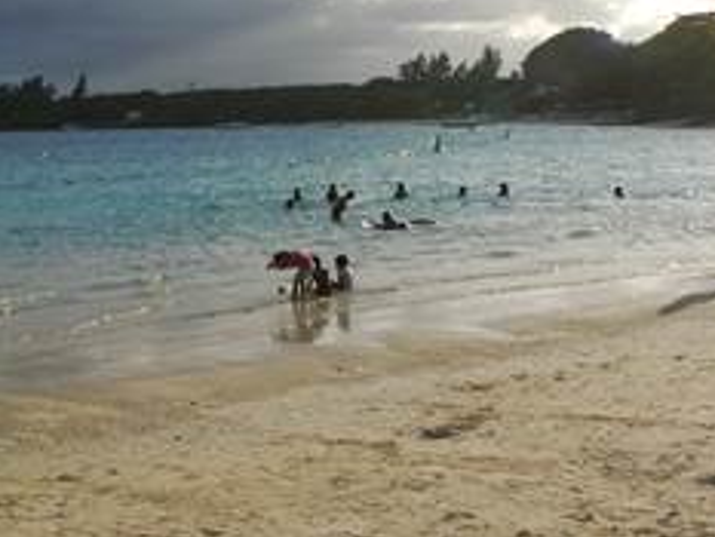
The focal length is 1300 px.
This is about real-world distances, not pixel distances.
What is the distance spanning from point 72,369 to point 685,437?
24.6 ft

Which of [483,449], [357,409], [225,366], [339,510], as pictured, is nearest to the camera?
[339,510]

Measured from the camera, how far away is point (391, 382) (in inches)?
508

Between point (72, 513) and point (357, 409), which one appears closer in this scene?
point (72, 513)

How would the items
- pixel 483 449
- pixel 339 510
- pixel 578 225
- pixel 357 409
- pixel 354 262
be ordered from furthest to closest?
1. pixel 578 225
2. pixel 354 262
3. pixel 357 409
4. pixel 483 449
5. pixel 339 510

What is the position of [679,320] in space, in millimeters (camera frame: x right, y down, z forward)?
(4042, 643, 16603)

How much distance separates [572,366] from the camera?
13.1 meters

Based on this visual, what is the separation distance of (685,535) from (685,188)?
44611 mm

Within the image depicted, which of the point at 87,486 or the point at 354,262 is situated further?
the point at 354,262

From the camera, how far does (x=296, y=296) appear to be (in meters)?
20.2

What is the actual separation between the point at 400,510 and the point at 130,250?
76.6ft

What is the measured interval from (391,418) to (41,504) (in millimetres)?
3365

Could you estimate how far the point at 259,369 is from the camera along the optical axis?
14057mm

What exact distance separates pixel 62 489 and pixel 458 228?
26.5 m

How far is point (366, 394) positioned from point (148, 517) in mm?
4350

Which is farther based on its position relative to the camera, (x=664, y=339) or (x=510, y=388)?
(x=664, y=339)

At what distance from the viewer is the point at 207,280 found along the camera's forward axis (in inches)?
943

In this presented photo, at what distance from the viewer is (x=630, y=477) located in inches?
336

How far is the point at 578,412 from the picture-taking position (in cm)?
1068

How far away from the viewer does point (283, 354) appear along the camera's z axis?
49.7ft

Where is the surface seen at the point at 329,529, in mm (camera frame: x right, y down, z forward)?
(-167, 1517, 7677)

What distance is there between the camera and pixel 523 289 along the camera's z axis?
21111 millimetres

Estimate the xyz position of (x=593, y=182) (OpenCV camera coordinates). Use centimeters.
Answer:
(1030, -379, 5713)
